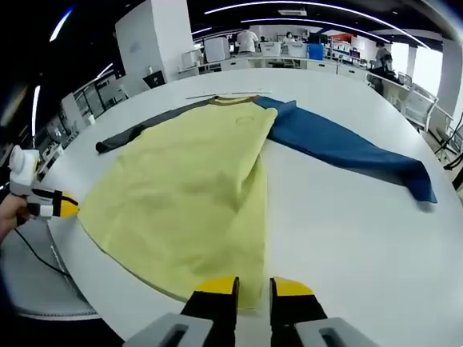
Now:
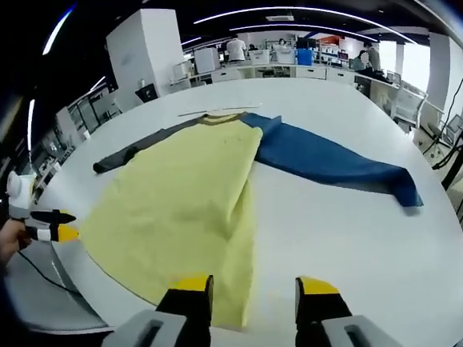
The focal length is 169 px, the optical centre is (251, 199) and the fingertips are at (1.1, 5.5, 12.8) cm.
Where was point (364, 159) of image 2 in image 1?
[378, 148]
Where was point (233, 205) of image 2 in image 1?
[245, 177]
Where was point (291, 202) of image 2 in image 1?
[305, 182]
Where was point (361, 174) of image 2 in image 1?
[376, 161]
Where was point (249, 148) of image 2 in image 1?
[262, 126]
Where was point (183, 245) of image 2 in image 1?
[187, 216]
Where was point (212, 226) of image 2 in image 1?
[220, 198]
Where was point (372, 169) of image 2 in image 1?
[387, 158]
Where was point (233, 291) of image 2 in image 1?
[242, 266]
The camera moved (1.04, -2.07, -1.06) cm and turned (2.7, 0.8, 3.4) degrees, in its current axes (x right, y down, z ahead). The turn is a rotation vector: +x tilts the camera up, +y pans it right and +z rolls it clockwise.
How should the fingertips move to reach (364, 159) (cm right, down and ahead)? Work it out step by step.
In image 1: (378, 148)
Lens distortion: too large to triangulate
Estimated depth ≈ 23.1 cm
Right of the camera ≈ 18.9 cm
Down from the camera ≈ -6.7 cm
Offset = (right, down, depth) - fingertips = (18.9, -6.7, 23.1) - (1.1, 5.5, 12.8) = (17.8, -12.2, 10.3) cm
Between the fingers? no
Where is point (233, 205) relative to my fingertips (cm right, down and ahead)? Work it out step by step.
In image 1: (245, 177)
Lens distortion: small
Without the rotation = (245, 177) rotated by (-2.7, -0.8, -3.4) degrees = (242, 186)
Parallax in y = 186 - 205 = -19 px
Pixels from centre = 186 - 199 = -13 px
Depth = (focal length · move down - pixels from centre · move ahead) / parallax = (169 · (-2.07) - (-13) · (-1.06)) / (-19) = (-349.83 - 13.78) / (-19) = -363.61 / (-19) = 19.1 cm
Right of the camera = (x - centre x) · depth / focal length = (233 - 251) · 19.1 / 169 = -2.0 cm
Down from the camera = (y - centre y) · depth / focal length = (205 - 199) · 19.1 / 169 = 0.7 cm
Offset = (right, down, depth) - fingertips = (-2.0, 0.7, 19.1) - (1.1, 5.5, 12.8) = (-3.1, -4.8, 6.3) cm
Between the fingers? no
